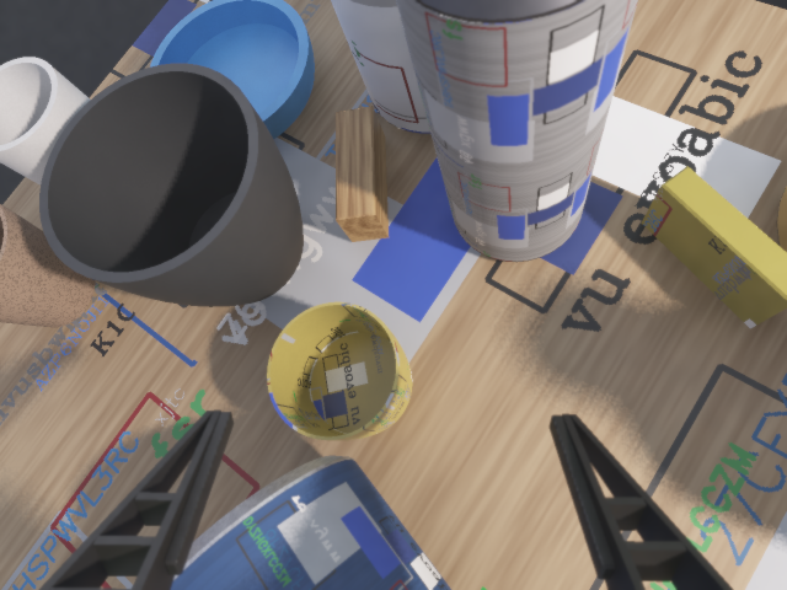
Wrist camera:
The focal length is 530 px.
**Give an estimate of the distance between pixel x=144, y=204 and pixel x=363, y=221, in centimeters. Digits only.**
9.4

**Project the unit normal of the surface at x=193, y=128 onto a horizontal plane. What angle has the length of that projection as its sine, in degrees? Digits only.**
82

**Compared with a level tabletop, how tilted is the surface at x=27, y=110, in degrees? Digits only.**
90

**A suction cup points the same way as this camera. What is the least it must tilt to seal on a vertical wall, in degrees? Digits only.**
69

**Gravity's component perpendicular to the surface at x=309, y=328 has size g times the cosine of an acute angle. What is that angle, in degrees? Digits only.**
87

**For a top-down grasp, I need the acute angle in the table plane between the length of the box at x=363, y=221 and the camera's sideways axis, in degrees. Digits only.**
88

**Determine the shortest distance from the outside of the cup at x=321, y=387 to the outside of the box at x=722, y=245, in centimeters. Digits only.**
10.5

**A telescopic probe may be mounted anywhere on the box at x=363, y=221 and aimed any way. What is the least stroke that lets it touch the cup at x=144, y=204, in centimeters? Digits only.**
1.5

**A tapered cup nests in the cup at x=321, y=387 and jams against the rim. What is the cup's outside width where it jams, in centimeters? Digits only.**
4.5

